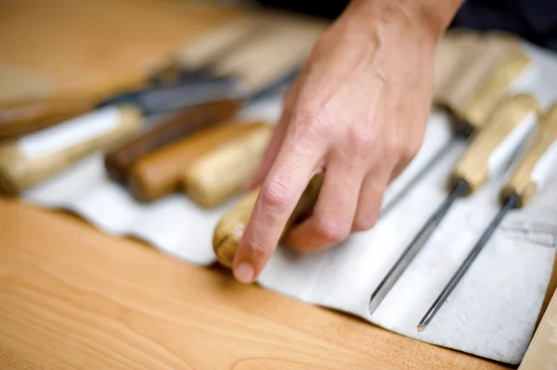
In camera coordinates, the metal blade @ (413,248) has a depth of 43 cm.
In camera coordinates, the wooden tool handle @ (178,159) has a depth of 50 cm.
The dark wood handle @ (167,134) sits 52 cm from the camera.
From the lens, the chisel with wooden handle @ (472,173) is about 46 cm away.
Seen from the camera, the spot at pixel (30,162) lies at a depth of 50 cm.
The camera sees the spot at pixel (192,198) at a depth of 50 cm.
